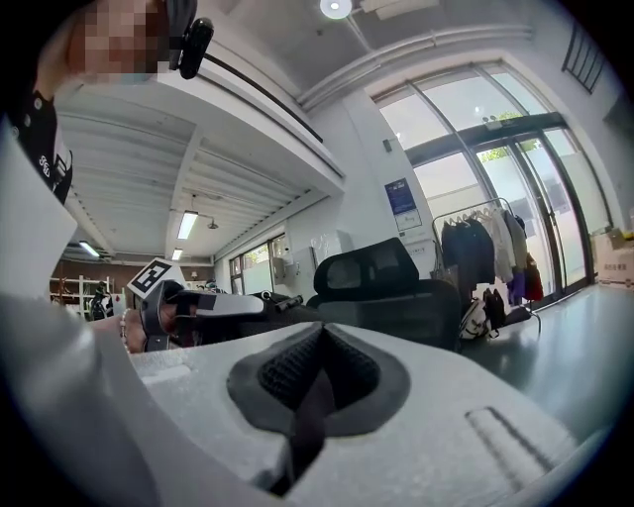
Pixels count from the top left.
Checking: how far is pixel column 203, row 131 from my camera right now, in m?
0.88 meters from the camera.
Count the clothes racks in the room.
One clothes rack.
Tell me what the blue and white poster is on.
The blue and white poster is on the white wall.
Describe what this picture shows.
A fisheye view from a gripper shows a bright room with a black mesh-backed chair, clothes hanging on a rack, tall glass doors, and a person partly visible at the left.
